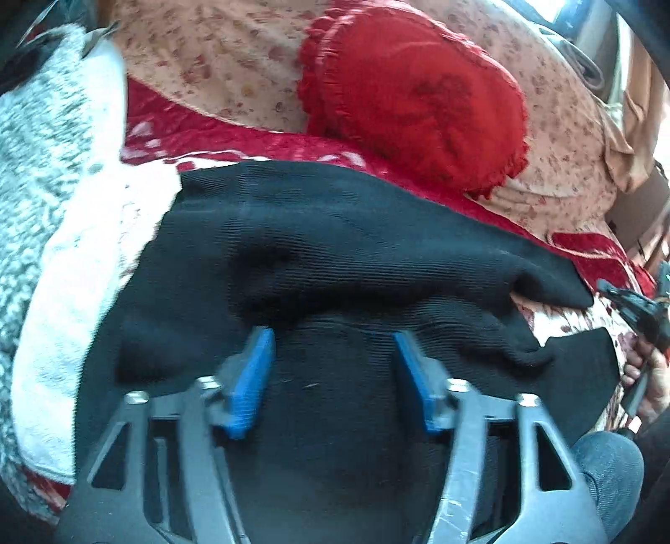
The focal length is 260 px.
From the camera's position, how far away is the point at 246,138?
0.874ft

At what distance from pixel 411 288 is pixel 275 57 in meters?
0.437

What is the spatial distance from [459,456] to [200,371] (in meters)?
0.106

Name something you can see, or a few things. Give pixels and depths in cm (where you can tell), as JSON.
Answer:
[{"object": "round red frilled cushion", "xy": [415, 101], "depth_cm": 28.0}, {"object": "black pants", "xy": [335, 234], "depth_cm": 13.8}, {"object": "grey fluffy throw", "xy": [38, 168]}]

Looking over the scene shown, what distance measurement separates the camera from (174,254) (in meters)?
0.121

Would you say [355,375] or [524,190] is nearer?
[355,375]

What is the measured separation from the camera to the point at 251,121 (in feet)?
1.189

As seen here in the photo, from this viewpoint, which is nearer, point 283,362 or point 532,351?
point 283,362

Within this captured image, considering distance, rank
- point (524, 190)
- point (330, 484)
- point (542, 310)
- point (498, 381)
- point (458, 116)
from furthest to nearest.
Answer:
point (524, 190), point (458, 116), point (542, 310), point (498, 381), point (330, 484)

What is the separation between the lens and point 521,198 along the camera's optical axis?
0.461 meters

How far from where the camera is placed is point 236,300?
123 millimetres

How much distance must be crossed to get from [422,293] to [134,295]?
6.27 inches

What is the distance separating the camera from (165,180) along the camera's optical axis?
7.17 inches

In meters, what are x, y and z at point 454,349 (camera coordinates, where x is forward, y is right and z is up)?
(0.128, 0.069, -0.043)

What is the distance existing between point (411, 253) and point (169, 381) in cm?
14.6

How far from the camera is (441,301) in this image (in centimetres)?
14.1

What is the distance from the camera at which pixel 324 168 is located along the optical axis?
0.192 metres

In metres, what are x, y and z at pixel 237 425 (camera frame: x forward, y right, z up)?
(0.062, -0.027, -0.044)
